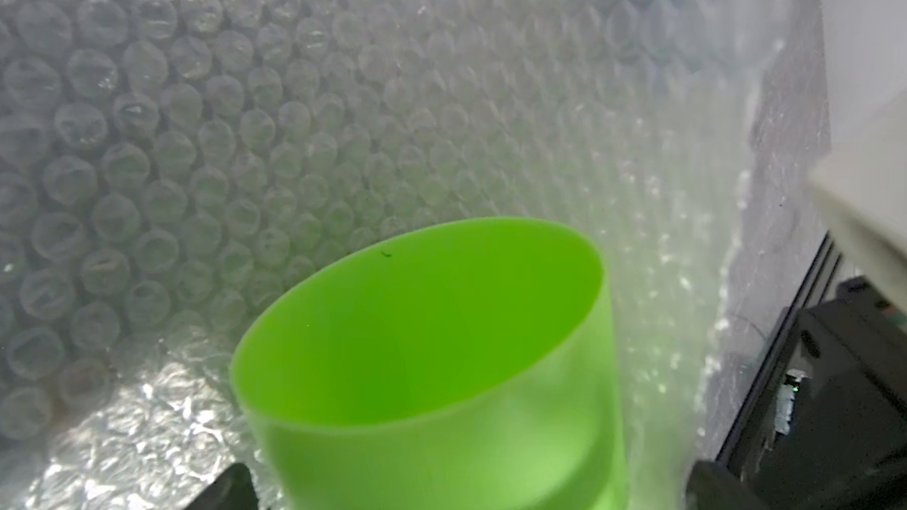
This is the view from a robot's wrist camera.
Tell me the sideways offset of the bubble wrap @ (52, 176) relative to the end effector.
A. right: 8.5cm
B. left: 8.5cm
B
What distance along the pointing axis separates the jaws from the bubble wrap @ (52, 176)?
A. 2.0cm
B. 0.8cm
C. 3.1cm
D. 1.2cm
C
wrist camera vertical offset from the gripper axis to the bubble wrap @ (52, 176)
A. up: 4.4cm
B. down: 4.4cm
A
